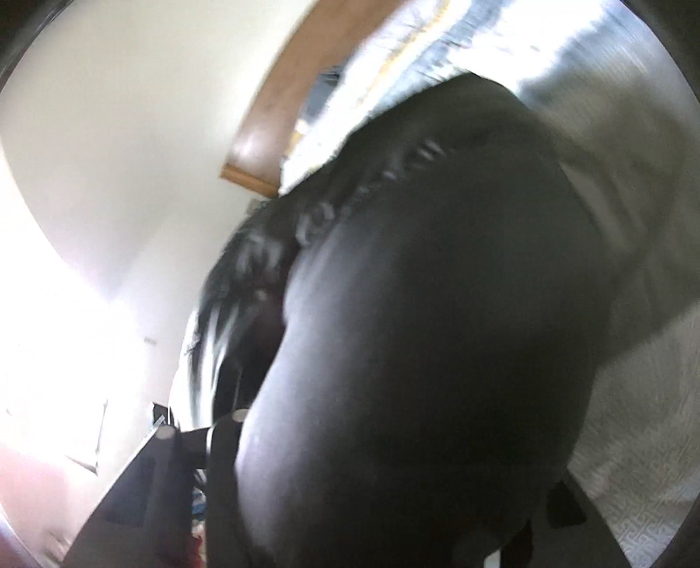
Of the surface at 304,158 and the surface at 187,224, nearest the camera position is the surface at 304,158.
Behind the surface at 178,94, at a greater camera distance, sits the surface at 218,194, by 65 cm.
The vector from the surface at 304,158 to the surface at 238,218 has a length of 99 cm.
